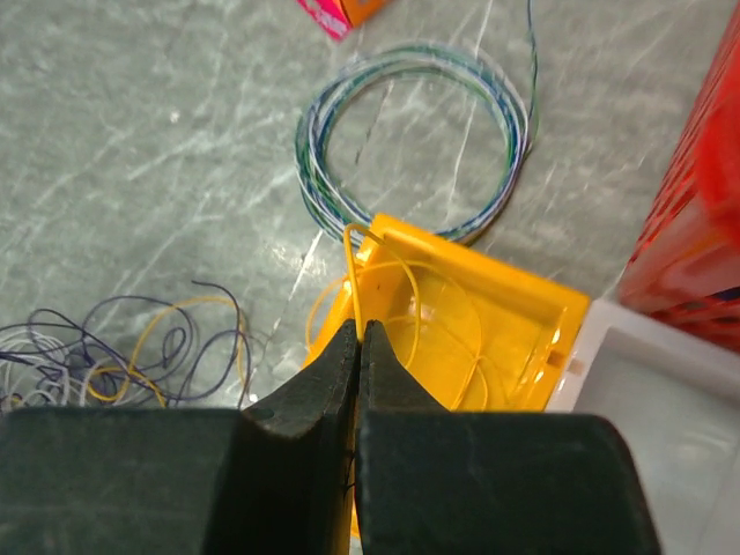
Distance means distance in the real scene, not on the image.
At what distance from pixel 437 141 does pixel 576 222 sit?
115 millimetres

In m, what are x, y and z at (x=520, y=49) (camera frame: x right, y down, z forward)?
(0.106, -0.169, 0.338)

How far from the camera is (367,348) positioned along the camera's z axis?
0.381 ft

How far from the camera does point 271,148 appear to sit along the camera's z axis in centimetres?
37.2

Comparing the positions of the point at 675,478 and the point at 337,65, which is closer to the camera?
the point at 675,478

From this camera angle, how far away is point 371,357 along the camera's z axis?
108 millimetres

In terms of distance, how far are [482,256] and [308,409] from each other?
0.176 meters

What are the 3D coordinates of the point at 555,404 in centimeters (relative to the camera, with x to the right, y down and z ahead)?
(8.3, 6.1, 21.3)

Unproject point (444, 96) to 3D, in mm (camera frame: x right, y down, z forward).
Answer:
(50, -136, 344)

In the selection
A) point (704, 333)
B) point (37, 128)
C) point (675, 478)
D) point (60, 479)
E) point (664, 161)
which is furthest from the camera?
point (37, 128)

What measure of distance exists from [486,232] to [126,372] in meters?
0.301

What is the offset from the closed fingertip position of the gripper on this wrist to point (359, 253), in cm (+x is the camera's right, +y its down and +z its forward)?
(-0.6, -3.0, 10.2)

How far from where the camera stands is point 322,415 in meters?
0.075

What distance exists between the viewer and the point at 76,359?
37.7cm

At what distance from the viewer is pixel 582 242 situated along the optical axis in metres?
0.300

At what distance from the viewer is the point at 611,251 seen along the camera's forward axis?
0.295 meters

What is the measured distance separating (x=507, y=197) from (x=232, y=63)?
27.0cm

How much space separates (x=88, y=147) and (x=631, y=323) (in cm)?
46.5

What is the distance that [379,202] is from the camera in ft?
1.114

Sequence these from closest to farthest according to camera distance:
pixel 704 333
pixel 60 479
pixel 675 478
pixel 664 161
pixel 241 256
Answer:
pixel 60 479 < pixel 704 333 < pixel 675 478 < pixel 664 161 < pixel 241 256

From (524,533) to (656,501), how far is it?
0.980 feet

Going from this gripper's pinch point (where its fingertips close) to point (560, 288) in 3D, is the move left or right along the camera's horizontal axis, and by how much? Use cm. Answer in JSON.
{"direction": "right", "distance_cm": 9.5}

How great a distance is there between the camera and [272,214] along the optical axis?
0.360 metres

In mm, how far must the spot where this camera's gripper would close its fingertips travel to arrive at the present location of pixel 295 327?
196

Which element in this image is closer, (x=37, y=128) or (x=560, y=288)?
(x=560, y=288)

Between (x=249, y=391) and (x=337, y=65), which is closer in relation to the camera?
(x=249, y=391)

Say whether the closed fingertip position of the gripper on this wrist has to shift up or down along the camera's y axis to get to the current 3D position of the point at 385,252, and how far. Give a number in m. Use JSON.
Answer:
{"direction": "up", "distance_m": 0.031}
